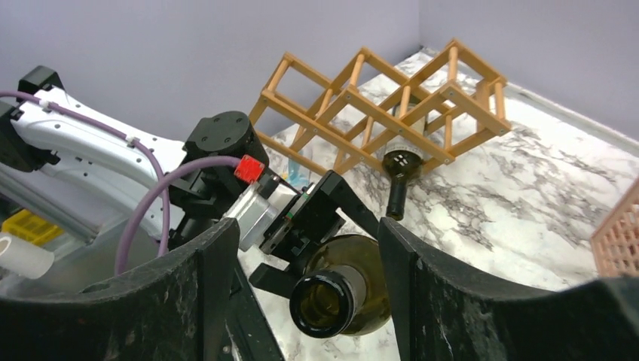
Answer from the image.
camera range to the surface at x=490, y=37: 29.8 in
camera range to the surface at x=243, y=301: 23.3 in
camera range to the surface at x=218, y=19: 26.5 in
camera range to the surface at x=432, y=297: 3.0 in
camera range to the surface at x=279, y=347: 20.7 in
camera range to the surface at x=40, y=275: 29.6 in
